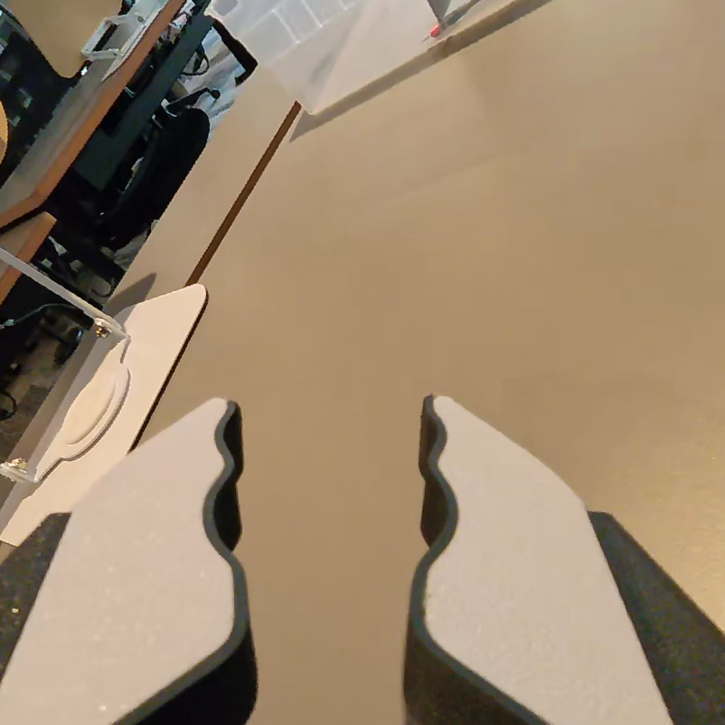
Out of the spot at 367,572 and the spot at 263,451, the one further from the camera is the spot at 263,451.
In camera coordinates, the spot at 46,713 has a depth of 6 cm.
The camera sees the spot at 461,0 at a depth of 41 cm.
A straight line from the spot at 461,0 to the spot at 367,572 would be 36 cm long.
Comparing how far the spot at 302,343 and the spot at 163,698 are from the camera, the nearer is the spot at 163,698.
